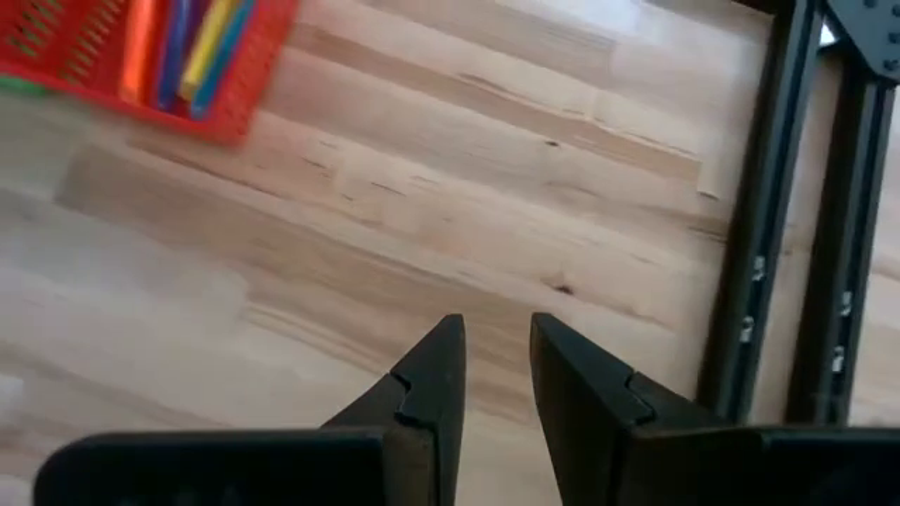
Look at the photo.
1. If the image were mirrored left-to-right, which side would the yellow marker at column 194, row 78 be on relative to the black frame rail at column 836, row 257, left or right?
Right.
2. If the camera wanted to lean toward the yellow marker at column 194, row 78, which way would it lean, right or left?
Left.
